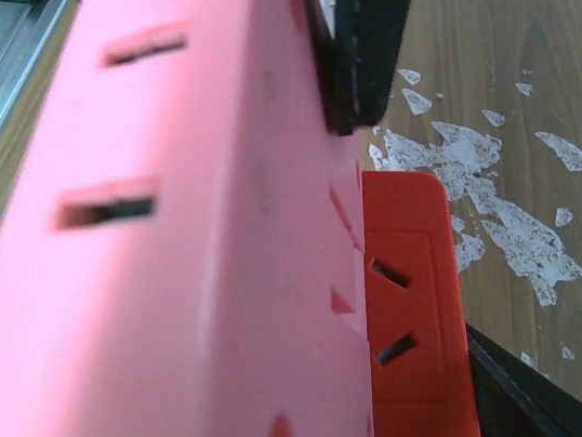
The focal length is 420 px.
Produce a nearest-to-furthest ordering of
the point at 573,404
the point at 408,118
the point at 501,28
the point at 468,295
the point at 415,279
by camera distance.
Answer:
1. the point at 573,404
2. the point at 415,279
3. the point at 468,295
4. the point at 408,118
5. the point at 501,28

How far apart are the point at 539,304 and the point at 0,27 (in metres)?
0.306

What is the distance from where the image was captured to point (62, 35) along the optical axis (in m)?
0.231

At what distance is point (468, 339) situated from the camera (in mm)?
79

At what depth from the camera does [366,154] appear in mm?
196

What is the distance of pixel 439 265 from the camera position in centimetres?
8.1

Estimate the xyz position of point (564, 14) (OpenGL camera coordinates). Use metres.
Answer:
(0.157, 0.117, -0.233)

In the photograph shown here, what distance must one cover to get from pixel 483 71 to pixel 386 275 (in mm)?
180

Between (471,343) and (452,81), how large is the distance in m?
0.172

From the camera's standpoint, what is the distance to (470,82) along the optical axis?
213 mm

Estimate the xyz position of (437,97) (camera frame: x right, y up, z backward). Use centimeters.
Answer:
(7.4, 6.1, -20.9)

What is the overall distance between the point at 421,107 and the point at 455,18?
70 millimetres

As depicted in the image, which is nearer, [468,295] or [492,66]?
[468,295]

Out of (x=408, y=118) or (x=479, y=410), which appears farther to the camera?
(x=408, y=118)

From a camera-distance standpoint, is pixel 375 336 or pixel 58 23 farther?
pixel 58 23

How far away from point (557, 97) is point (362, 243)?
0.190m

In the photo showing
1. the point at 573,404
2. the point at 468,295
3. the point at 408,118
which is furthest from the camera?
the point at 408,118

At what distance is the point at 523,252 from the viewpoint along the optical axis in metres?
0.175

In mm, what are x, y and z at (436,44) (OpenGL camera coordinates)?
(79, 94, -224)

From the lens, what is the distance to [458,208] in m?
0.184

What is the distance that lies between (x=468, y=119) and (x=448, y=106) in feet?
0.039

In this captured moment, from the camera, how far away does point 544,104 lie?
0.207m

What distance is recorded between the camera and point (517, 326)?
0.534 feet
